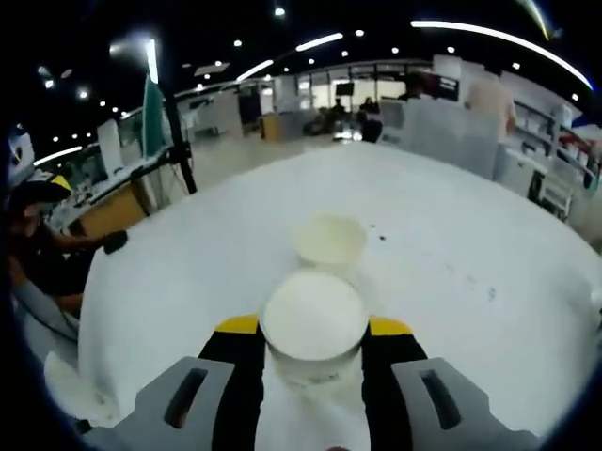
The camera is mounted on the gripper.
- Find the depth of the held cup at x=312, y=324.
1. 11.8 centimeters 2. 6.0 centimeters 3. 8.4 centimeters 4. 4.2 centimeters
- 3. 8.4 centimeters
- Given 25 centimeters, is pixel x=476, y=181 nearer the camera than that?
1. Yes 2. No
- 2. No
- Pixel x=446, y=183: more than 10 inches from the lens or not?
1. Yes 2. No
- 1. Yes
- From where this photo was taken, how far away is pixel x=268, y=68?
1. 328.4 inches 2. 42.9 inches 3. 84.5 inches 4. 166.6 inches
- 4. 166.6 inches
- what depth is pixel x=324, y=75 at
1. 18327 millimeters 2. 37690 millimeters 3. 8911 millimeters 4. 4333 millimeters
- 4. 4333 millimeters
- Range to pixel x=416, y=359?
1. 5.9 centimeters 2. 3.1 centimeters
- 1. 5.9 centimeters
